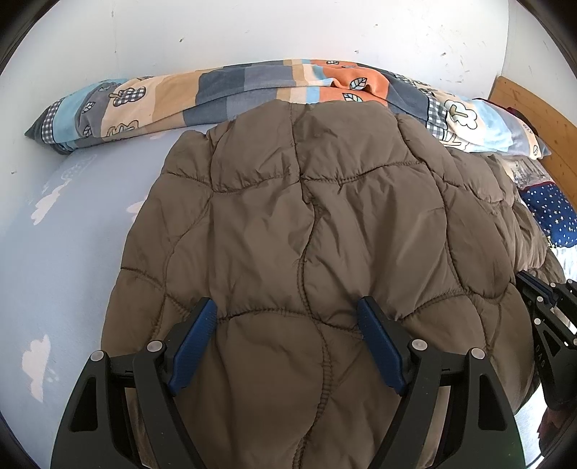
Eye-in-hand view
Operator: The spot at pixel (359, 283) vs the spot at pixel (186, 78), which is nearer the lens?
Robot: spot at pixel (359, 283)
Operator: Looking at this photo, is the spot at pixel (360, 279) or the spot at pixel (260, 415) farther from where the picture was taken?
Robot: spot at pixel (360, 279)
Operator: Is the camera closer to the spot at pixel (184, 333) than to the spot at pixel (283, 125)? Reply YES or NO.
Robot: YES
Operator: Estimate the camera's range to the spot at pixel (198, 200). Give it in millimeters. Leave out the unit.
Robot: 153
